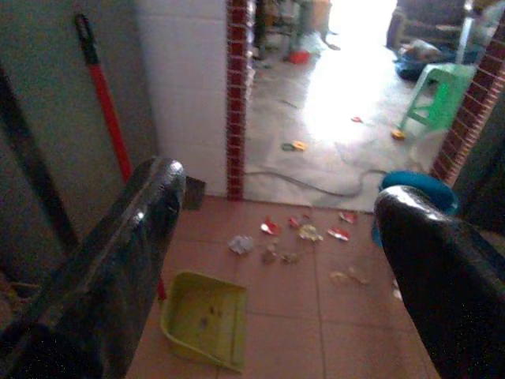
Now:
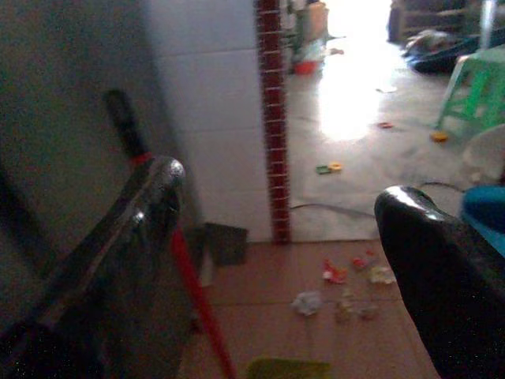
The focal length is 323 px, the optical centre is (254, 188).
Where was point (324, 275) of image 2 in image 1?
[262, 227]
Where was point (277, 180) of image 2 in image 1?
[233, 140]
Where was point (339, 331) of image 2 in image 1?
[262, 268]
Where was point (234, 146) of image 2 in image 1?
[200, 104]
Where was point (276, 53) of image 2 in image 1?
[241, 27]
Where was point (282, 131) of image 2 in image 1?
[241, 96]
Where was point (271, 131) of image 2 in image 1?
[231, 95]
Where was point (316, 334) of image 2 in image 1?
[242, 267]
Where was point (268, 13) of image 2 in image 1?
out of view
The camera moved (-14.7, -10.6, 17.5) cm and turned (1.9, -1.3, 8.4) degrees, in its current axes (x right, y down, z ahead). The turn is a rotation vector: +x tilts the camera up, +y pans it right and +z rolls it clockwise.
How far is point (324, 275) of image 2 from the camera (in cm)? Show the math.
Same point in image 1: (262, 227)
Lens distortion: small
Without the rotation = (262, 227) rotated by (-1.9, 1.3, -8.4) degrees = (276, 236)
Shift in x = 276 − 324 = -48 px
Pixels from centre = 276 − 254 = 22 px
Depth = (focal length × move right − pixels from centre × move ahead) / shift = (323 × (-14.7) − 22 × 17.5) / (-48) = (-4748.1 − 385) / (-48) = -5133.1 / (-48) = 106.9 cm
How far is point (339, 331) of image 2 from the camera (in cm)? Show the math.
Same point in image 1: (262, 268)
Lens distortion: small
Without the rotation = (262, 268) rotated by (-1.9, 1.3, -8.4) degrees = (282, 277)
Shift in x = 282 − 339 = -57 px
Pixels from centre = 282 − 254 = 28 px
Depth = (focal length × move right − pixels from centre × move ahead) / shift = (323 × (-14.7) − 28 × 17.5) / (-57) = (-4748.1 − 490) / (-57) = -5238.1 / (-57) = 91.9 cm
